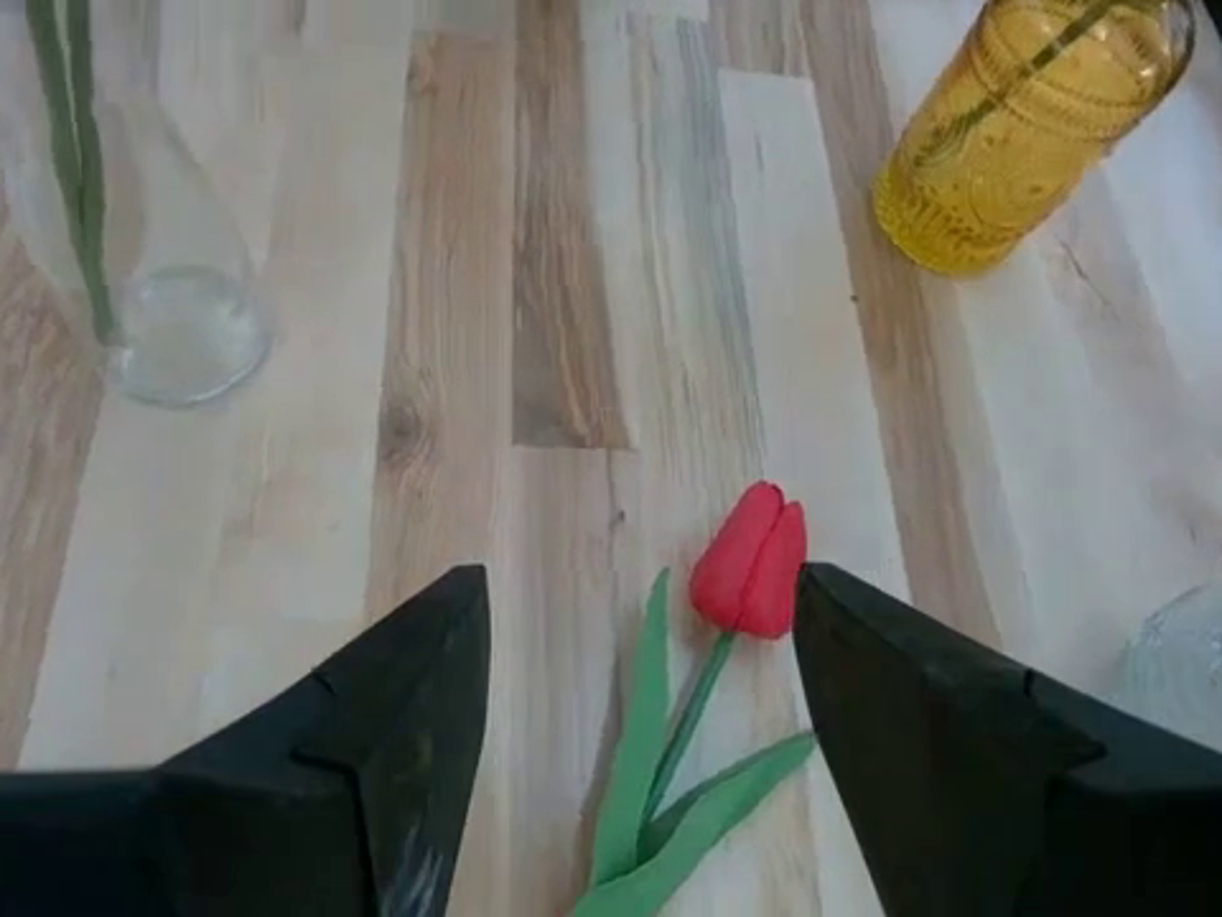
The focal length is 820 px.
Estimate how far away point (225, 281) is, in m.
0.265
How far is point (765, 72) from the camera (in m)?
0.365
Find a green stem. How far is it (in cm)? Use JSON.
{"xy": [726, 635], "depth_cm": 25.4}
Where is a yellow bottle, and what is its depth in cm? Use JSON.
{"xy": [1067, 64], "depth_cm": 24.8}
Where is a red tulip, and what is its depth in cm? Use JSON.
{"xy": [744, 574], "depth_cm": 23.4}
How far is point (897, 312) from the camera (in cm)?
31.9
